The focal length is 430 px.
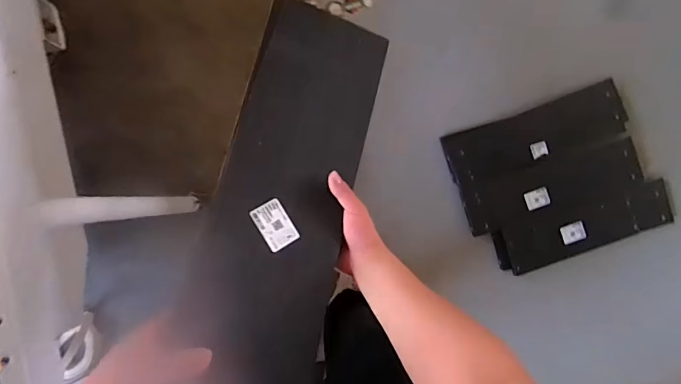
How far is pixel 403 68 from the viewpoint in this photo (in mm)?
1397

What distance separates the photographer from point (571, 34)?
100.6 centimetres

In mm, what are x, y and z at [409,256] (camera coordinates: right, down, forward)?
(228, 206, 1374)

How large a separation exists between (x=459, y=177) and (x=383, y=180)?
428 millimetres

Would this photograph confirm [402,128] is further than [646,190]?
Yes

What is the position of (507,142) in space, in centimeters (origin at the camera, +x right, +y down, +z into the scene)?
(42.1, -12.5, 103.6)

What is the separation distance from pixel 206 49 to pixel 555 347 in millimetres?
1382

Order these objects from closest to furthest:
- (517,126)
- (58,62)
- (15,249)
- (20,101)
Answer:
(15,249), (517,126), (20,101), (58,62)

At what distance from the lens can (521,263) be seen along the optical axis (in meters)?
1.060

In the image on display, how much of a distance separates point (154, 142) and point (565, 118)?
1.271 meters

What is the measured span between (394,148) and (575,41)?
0.627 m

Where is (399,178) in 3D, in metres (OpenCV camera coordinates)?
(0.201, -0.046, 1.415)

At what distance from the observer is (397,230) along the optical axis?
141.2cm

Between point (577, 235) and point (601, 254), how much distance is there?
0.226 ft

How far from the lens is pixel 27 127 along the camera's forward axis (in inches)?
46.24

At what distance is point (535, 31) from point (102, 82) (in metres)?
1.344

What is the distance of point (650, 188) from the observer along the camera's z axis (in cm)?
106.6

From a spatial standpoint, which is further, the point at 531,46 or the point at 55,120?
the point at 55,120

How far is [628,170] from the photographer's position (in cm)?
106.3

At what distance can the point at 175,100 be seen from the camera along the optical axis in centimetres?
148.4

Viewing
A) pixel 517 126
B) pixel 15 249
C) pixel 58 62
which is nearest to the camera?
pixel 15 249

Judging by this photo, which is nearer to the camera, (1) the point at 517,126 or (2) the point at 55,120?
(1) the point at 517,126

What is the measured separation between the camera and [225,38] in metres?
1.480
